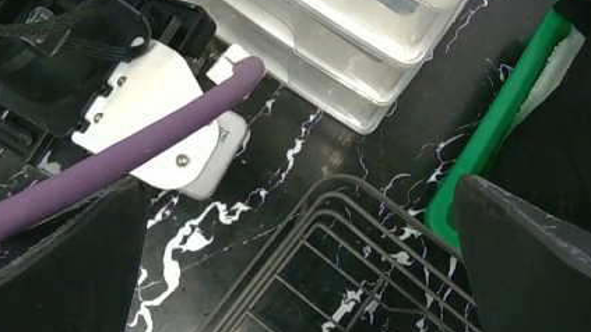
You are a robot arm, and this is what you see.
### The green tray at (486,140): still ahead of the fingertips after they advance 9 centimeters in the direction they face? Answer yes or no.
yes

### do i go right to grab the green tray? Answer yes or no.
yes

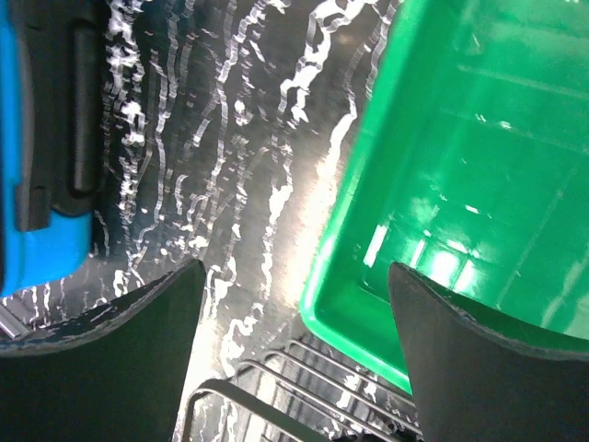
### The green tray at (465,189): still ahead of the fingertips after they advance 11 centimeters in the direction they face? Answer yes or no.
no

### do i go right to grab the green tray? Answer yes or no.
yes

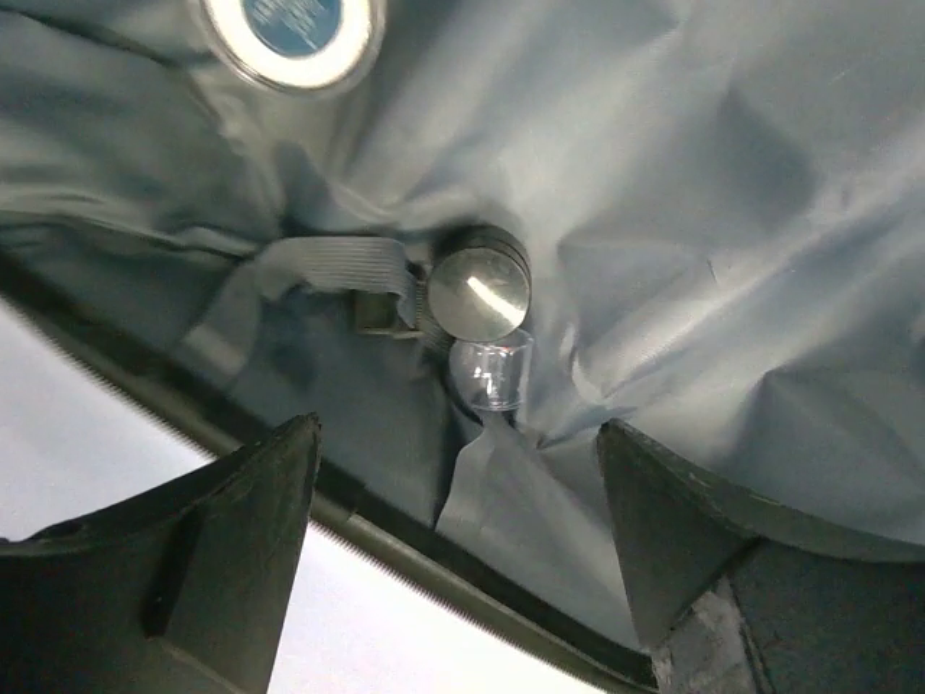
### The blue label: still ahead of the fingertips after they advance 30 centimeters in the direction they face? Answer yes or no.
no

### do i go right to grab the blue label? Answer yes or no.
no

